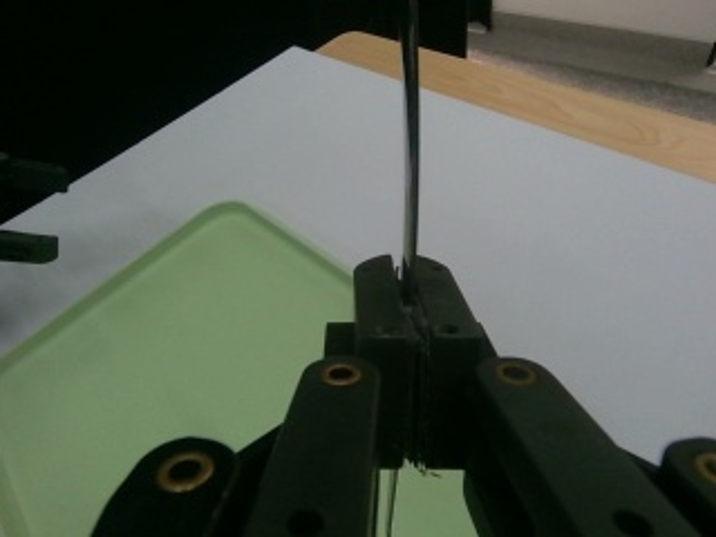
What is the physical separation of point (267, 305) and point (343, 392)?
31.3 centimetres

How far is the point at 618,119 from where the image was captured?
0.458m

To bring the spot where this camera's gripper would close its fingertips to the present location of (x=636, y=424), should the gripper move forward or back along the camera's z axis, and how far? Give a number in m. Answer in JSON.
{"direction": "forward", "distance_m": 0.156}

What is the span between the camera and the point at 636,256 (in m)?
0.335

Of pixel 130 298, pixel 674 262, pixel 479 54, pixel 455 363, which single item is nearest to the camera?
pixel 455 363

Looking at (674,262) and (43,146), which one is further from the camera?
(43,146)

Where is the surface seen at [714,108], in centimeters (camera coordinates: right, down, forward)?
(100.5, -45.1, 136.1)

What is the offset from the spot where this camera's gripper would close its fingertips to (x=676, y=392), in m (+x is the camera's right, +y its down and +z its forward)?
(0.172, 0.064, 0.162)

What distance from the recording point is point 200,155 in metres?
0.525

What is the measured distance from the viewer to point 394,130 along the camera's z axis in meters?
0.482

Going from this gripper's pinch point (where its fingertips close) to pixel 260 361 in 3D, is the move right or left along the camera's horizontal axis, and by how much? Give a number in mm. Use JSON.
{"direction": "left", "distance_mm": 77}

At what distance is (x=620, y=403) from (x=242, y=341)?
24.8cm

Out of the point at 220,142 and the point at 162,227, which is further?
the point at 220,142

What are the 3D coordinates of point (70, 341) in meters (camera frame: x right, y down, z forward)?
(-0.231, 0.059, 0.389)

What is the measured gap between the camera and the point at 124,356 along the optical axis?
0.368 metres

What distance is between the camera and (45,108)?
0.862 m

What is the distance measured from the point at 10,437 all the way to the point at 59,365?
2.26 inches

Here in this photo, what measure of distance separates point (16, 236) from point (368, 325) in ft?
1.137

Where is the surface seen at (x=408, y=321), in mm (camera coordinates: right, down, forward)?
(9, 9, 86)

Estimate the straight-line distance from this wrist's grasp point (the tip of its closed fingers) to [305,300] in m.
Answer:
0.260

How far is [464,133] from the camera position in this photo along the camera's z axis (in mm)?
459

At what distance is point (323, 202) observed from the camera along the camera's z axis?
1.434 feet

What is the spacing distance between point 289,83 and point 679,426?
1.684ft

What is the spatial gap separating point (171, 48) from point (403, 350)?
3.449 feet

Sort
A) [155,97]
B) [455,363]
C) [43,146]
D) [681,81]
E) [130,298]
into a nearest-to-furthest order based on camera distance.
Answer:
[455,363] < [130,298] < [43,146] < [155,97] < [681,81]

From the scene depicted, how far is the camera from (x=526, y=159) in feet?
1.372
